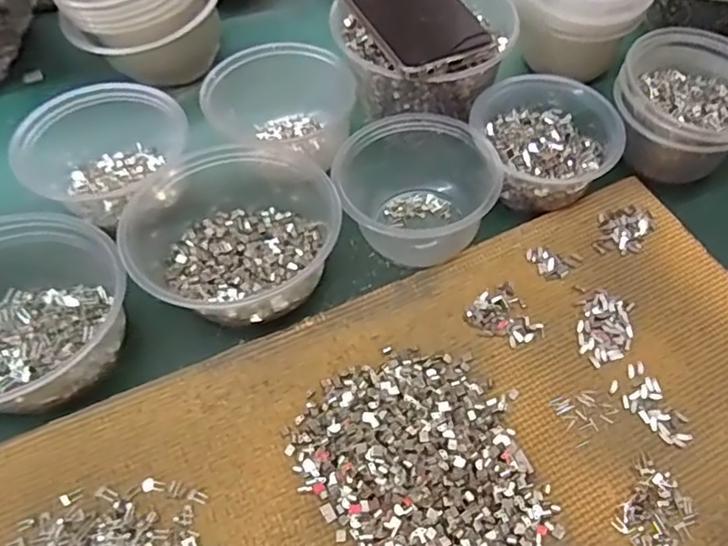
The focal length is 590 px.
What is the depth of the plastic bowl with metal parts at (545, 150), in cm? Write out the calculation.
Edge pixels: (469, 123), (623, 124)
Physical span ≈ 12.2 cm
Apparent span = sqrt((623 - 469)^2 + (124 - 123)^2) = 154 px
Distance = focal length * physical span / apparent span = 590 * 12.2 / 154 = 46.7 cm
